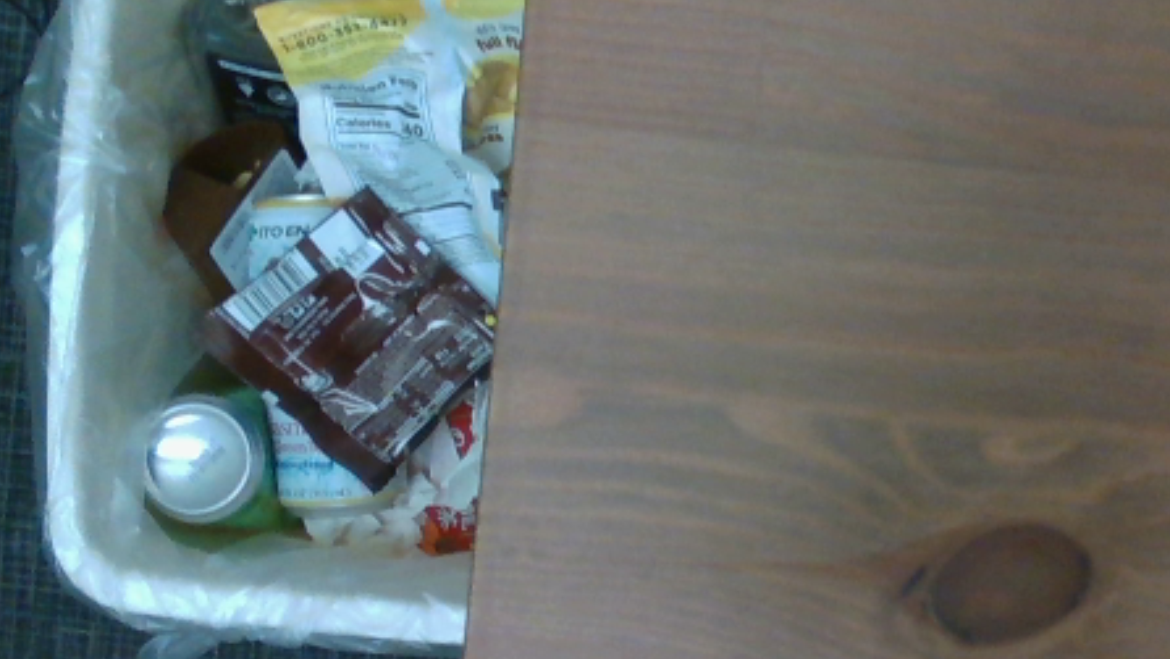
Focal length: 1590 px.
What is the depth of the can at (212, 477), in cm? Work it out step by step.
Actual size ≈ 5.5 cm
Endpoints: (212, 395), (212, 523)
Apparent size = 523 - 395 = 128 px
Distance from the camera = focal length · actual size / apparent size = 1590 · 5.5 / 128 = 68.3 cm
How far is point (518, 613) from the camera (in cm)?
28.3
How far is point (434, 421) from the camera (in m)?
0.700
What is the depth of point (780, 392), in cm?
28.1
